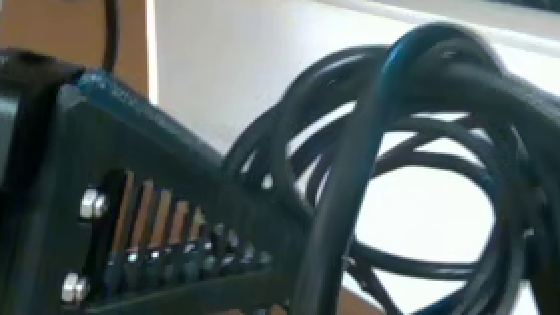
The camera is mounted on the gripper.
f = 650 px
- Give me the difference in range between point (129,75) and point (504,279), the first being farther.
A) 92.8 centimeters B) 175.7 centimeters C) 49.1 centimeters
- A
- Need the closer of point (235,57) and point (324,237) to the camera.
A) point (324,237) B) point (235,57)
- A
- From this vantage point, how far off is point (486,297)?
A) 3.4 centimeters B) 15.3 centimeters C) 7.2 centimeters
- B
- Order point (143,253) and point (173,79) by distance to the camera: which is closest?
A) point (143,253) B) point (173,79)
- A
